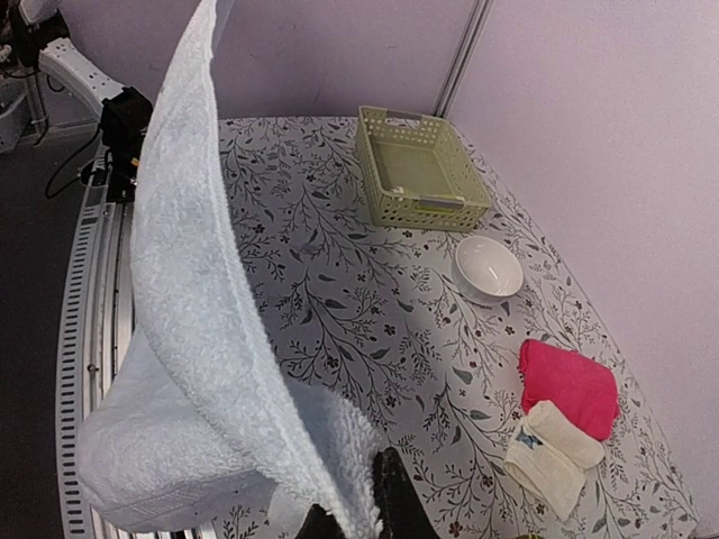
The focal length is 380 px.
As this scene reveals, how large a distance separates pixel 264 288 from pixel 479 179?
17.14 inches

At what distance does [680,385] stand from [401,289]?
519 mm

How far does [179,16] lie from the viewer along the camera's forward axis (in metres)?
0.596

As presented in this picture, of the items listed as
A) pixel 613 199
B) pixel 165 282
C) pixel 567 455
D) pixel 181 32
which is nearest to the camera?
pixel 165 282

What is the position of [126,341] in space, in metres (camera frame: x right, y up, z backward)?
(-0.297, -0.095, -0.416)

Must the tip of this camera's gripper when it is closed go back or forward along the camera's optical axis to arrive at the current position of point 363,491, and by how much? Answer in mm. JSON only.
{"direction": "back", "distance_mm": 21}

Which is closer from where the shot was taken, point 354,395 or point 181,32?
point 354,395

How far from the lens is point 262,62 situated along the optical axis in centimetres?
75.1

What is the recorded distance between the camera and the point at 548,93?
0.671 meters

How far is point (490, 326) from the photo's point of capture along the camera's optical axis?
565mm

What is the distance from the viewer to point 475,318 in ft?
1.865

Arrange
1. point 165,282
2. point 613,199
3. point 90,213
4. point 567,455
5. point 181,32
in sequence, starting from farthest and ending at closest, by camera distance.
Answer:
point 181,32, point 613,199, point 90,213, point 567,455, point 165,282

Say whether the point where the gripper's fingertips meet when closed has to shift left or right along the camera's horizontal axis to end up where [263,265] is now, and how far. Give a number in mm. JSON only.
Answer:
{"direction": "left", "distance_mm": 143}

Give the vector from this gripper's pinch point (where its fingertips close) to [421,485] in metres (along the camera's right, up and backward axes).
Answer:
(0.069, -0.201, -0.299)

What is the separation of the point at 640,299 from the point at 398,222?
1.510ft

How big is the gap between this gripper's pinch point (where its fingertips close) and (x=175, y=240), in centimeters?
8.8

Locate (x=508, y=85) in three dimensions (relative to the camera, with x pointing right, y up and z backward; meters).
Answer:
(0.338, 0.416, -0.769)

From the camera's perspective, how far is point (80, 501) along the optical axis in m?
0.282

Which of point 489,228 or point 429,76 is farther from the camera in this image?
point 429,76

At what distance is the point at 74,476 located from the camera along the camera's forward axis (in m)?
0.297

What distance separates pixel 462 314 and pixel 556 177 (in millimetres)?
377

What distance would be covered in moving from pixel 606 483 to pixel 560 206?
0.527 m

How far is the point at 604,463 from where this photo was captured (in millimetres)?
443

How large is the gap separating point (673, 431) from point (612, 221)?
401mm

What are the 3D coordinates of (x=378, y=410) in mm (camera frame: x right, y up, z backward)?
(20, -174, -443)

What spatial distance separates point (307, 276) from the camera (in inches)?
21.64

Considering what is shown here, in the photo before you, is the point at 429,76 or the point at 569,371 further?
the point at 429,76
